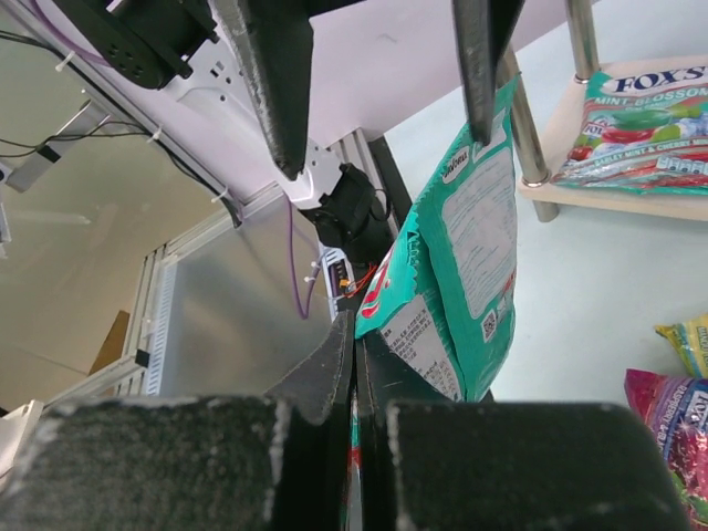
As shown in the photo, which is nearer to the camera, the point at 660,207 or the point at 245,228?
the point at 660,207

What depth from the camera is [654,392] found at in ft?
1.096

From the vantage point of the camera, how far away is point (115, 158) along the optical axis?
844mm

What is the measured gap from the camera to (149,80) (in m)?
0.395

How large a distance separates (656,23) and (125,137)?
88.4 centimetres

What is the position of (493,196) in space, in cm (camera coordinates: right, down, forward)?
(5.6, -3.0, 17.8)

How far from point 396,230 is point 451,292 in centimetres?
47.7

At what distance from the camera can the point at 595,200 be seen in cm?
41.9

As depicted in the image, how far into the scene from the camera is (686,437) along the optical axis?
30.9 cm

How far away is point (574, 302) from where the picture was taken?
1.443 ft

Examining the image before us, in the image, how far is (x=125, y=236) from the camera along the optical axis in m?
0.966

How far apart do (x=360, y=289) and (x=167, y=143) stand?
450mm

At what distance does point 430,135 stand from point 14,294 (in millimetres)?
1018

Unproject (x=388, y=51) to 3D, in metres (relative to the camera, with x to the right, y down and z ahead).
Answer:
(0.050, -0.363, 0.720)

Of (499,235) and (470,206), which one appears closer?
(470,206)

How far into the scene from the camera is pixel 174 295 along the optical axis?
863mm

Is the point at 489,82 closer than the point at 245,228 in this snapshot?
Yes
